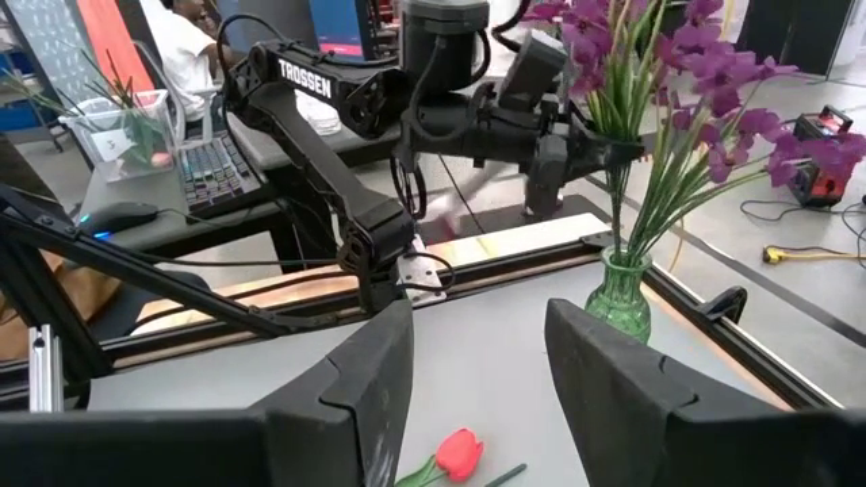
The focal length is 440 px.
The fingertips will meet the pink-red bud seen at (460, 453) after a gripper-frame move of 0.8 cm right, 25.6 cm down and 20.4 cm forward.
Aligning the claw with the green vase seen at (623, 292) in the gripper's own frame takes 18.0 cm right and 14.9 cm down.
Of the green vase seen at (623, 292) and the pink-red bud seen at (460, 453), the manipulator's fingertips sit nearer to the pink-red bud.
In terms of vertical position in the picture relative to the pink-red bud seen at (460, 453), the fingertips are further up.
